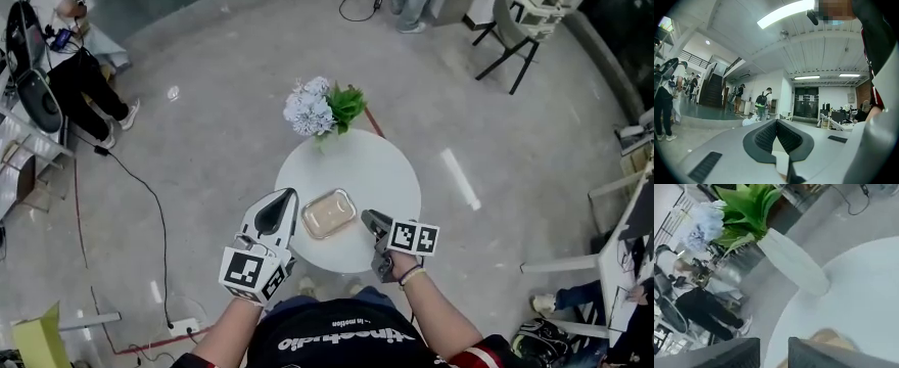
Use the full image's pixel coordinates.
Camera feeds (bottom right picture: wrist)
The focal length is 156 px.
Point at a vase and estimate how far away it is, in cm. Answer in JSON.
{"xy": [791, 262], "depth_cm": 34.0}
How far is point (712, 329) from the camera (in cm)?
191.1
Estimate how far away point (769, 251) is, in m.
0.33
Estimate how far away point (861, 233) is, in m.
1.51
